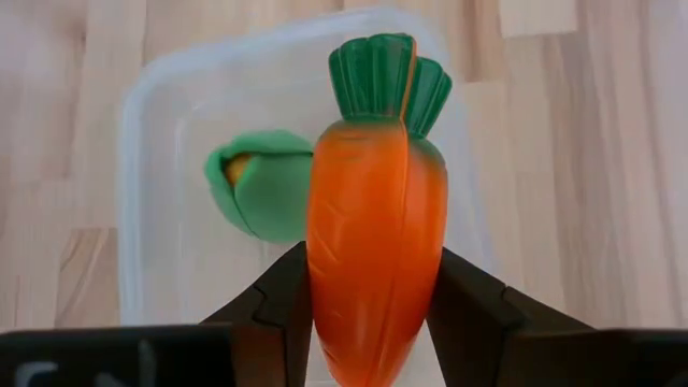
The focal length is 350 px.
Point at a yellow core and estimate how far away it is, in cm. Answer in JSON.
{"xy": [238, 165], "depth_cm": 11.9}
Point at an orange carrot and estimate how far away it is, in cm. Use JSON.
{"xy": [378, 172], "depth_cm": 7.6}
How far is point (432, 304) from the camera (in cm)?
9.1
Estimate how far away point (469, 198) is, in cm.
19.0
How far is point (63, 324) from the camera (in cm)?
21.0
